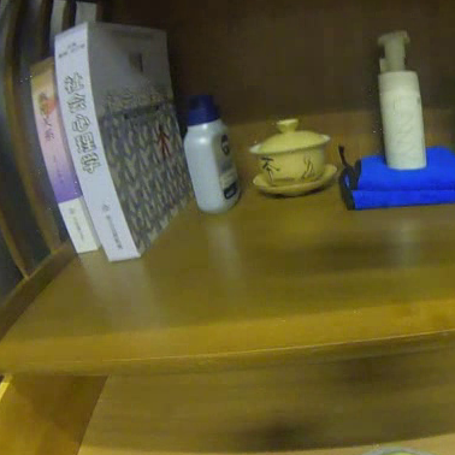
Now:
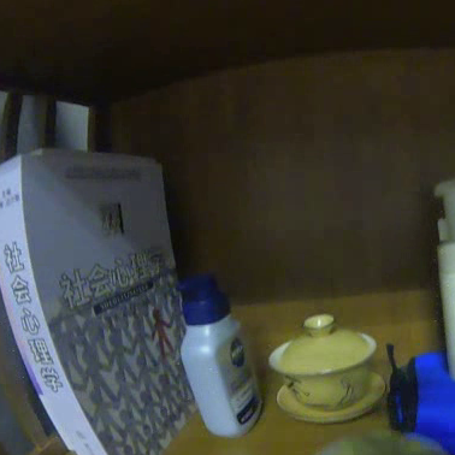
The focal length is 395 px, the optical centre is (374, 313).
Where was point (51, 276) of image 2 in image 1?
[100, 91]
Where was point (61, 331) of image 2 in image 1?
[105, 126]
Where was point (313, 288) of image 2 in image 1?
[282, 112]
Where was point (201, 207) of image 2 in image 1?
[193, 61]
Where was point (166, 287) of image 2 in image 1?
[167, 110]
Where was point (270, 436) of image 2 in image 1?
[247, 211]
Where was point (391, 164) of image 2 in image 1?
[345, 25]
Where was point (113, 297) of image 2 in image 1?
[135, 111]
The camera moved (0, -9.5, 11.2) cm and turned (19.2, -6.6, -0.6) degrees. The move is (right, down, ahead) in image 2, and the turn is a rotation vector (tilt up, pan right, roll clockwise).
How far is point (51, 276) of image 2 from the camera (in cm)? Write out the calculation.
Match in image 1: (100, 91)
Lens distortion: too large to triangulate
Estimated depth ≈ 16.4 cm
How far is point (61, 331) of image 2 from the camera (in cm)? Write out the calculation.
Match in image 1: (105, 126)
Lens distortion: too large to triangulate
Estimated depth ≈ 17.2 cm
